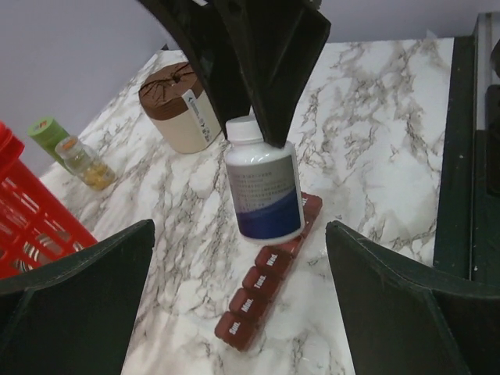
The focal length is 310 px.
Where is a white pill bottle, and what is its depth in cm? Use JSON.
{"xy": [262, 172], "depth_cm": 19.5}
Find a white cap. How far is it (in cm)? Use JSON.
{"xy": [242, 129], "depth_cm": 19.4}
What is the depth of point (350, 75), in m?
0.555
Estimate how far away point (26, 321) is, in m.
0.067
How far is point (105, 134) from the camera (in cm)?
65.1
